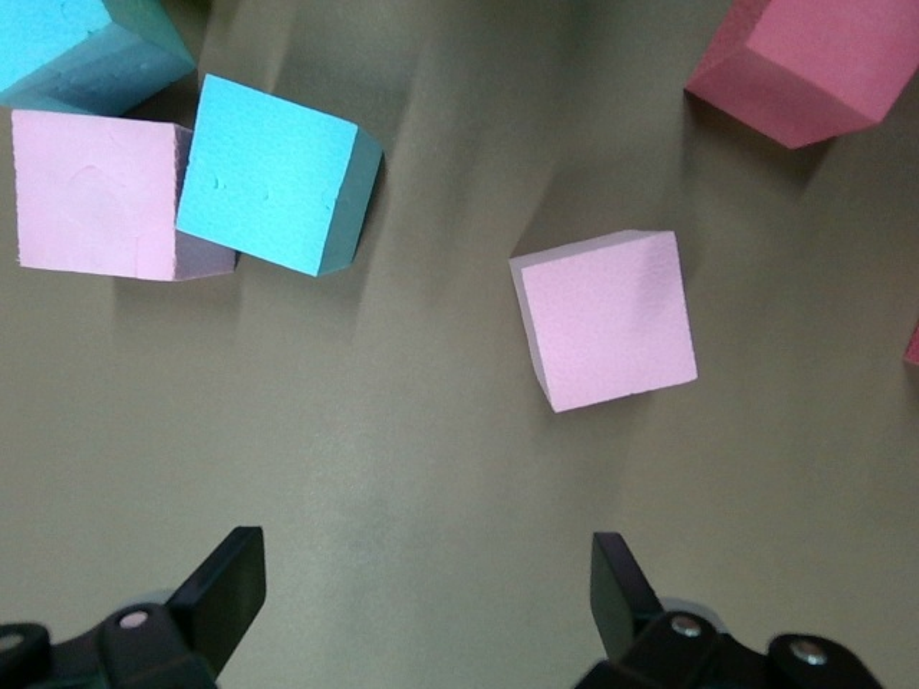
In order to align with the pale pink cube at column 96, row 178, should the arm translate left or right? Looks like left.
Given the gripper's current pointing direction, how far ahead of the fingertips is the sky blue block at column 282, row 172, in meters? 0.057 meters ahead.
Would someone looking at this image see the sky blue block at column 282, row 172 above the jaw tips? Yes.
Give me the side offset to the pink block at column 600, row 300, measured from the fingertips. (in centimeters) 6.3 centimeters to the right.
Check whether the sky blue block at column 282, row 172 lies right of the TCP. No.
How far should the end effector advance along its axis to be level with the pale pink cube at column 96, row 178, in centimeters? Roughly 6.0 centimeters ahead of the tips.
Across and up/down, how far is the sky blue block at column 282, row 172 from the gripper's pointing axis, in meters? The gripper should go 0.059 meters to the left and 0.125 meters up.
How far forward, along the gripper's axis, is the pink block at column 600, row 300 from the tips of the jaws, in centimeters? The pink block at column 600, row 300: 5.7 centimeters.
